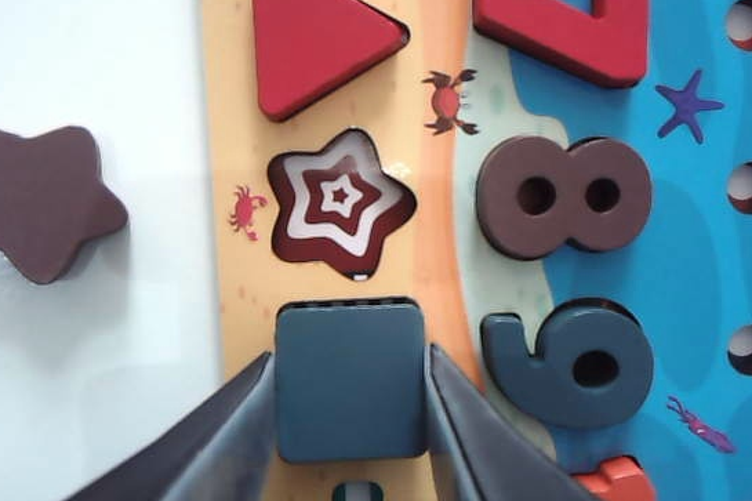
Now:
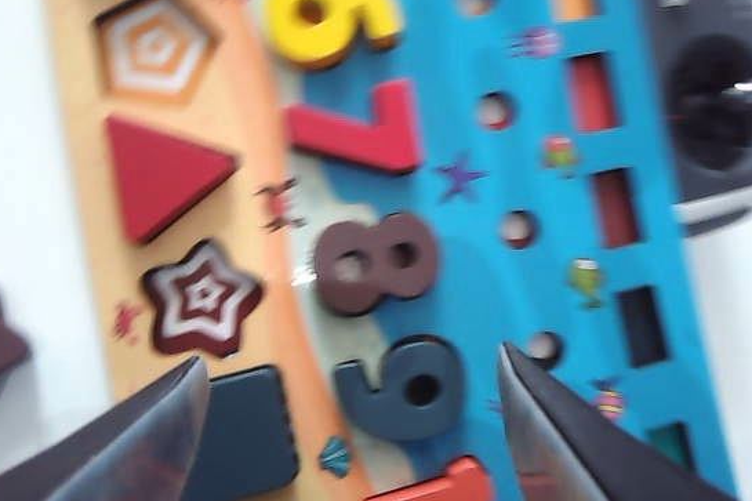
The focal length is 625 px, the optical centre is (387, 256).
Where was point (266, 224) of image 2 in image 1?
[430, 123]
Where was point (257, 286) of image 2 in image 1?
[405, 199]
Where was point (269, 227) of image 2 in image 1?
[432, 127]
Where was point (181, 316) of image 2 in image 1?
[311, 217]
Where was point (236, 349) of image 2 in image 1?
[371, 271]
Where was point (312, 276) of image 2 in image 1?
[476, 199]
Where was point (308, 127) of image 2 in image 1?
[504, 4]
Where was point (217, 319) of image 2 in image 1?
[353, 229]
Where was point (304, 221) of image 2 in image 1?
[477, 127]
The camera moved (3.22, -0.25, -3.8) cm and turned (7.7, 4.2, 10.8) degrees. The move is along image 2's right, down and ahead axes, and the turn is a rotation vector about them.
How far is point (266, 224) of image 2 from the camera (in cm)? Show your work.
Match in image 1: (430, 123)
Lens distortion: small
Corrected for the turn = (430, 123) rotated by (-7.7, -4.2, -10.8) degrees = (367, 207)
Disparity in x = 367 - 266 = 101 px
Pixels from centre = 367 - 387 = -20 px
Depth = (focal length * move right - pixels from centre * move ahead) / disparity = (625 * 3.22 - (-20) * (-3.8)) / 101 = (2012.5 - 76) / 101 = 1936.5 / 101 = 19.2 cm
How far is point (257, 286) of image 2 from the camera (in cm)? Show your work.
Match in image 1: (405, 199)
Lens distortion: small
Corrected for the turn = (405, 199) rotated by (-7.7, -4.2, -10.8) degrees = (356, 285)
Disparity in x = 356 - 257 = 99 px
Pixels from centre = 356 - 387 = -31 px
Depth = (focal length * move right - pixels from centre * move ahead) / disparity = (625 * 3.22 - (-31) * (-3.8)) / 99 = (2012.5 - 117.8) / 99 = 1894.7 / 99 = 19.1 cm
